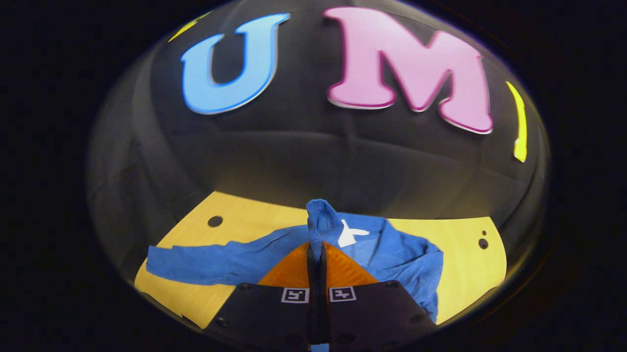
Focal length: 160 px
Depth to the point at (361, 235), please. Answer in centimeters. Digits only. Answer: 37
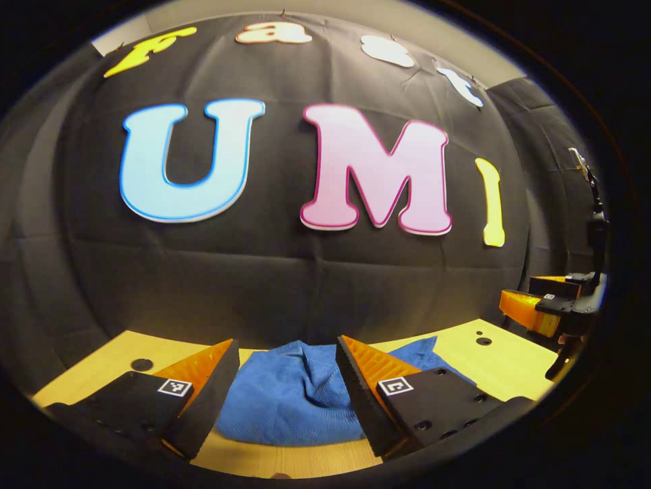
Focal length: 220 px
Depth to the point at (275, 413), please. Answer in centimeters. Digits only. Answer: 22
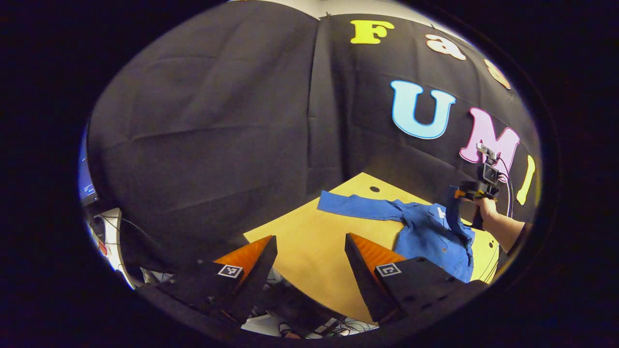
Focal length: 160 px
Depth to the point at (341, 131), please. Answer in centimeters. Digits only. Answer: 87
